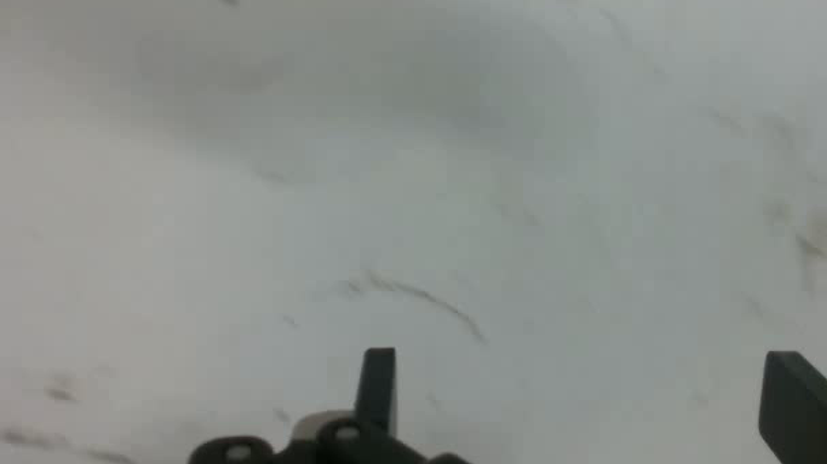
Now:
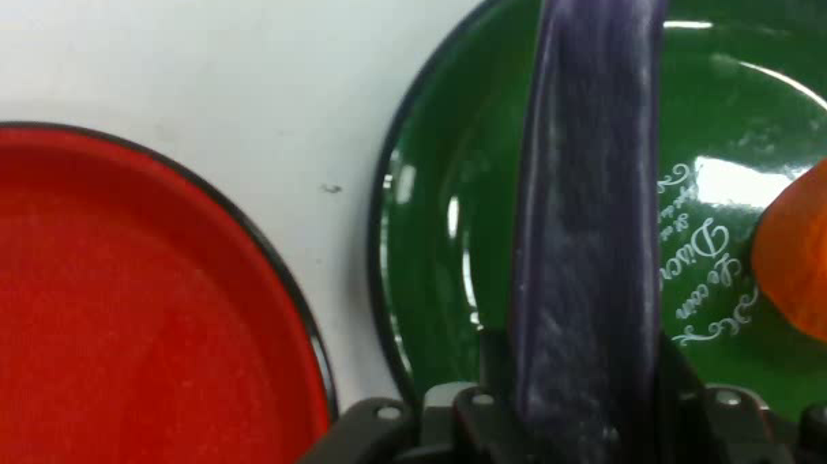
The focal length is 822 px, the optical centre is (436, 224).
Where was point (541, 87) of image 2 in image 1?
out of view
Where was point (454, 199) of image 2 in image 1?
out of view
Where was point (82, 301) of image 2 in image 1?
out of view
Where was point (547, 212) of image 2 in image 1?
out of view
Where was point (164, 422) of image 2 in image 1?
out of view
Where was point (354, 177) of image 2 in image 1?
out of view
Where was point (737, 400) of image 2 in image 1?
on the gripper
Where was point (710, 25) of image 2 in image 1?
out of view
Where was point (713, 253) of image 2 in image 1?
out of view
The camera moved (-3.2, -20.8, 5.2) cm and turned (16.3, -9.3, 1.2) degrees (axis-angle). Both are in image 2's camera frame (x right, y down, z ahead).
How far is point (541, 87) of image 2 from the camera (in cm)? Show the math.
Match in image 1: out of view, so can't triangulate
Estimated depth ≈ 17.0 cm
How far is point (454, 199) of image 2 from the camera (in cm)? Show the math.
Match in image 1: out of view, so can't triangulate
Estimated depth ≈ 29.4 cm
